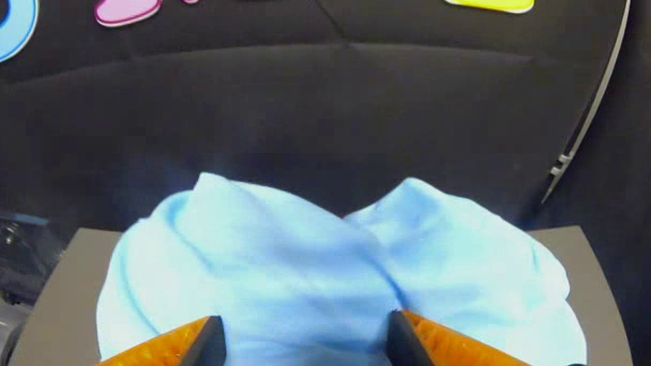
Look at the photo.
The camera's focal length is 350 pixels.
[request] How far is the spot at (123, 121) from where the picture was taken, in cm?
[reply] 54.8cm
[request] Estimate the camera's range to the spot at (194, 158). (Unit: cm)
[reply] 61.1cm
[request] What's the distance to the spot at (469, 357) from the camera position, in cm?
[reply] 10.4cm
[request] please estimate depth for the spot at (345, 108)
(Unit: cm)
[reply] 54.9cm
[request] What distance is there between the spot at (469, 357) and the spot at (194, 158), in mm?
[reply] 598mm
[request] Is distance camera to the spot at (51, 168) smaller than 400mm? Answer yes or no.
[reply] no
